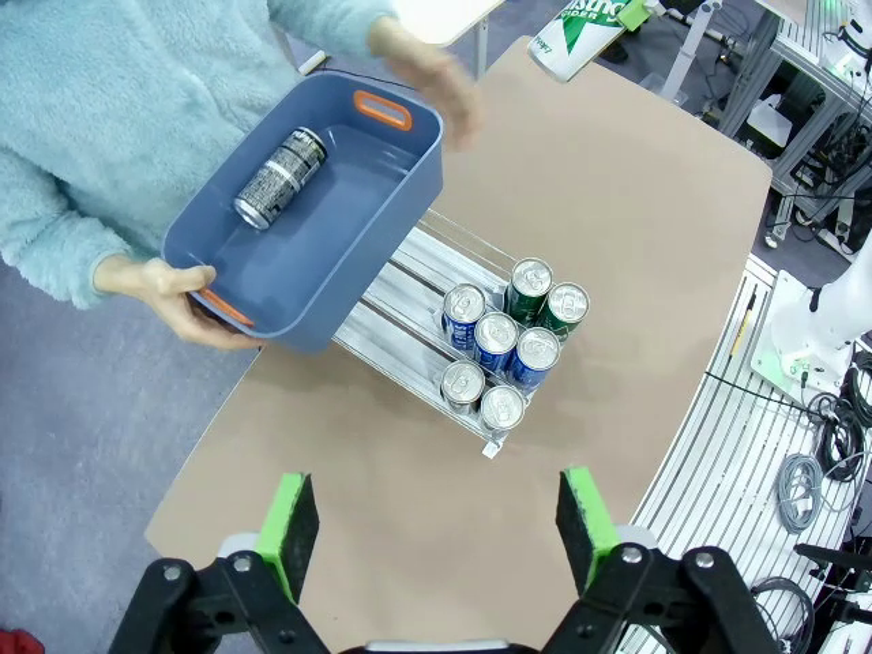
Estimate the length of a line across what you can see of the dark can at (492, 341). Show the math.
True size ≈ 4.7 cm
Edge pixels: (474, 341), (515, 341)
Apparent size = 515 − 474 = 41 px
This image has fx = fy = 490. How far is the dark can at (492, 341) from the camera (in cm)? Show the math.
Depth = focal length × true size / apparent size = 490 × 4.7 / 41 = 56.2 cm
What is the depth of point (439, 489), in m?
0.66
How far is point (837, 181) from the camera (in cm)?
153.7
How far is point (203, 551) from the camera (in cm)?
63.2
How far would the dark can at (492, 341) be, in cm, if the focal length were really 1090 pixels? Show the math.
Depth = focal length × true size / apparent size = 1090 × 4.7 / 41 = 125.0 cm
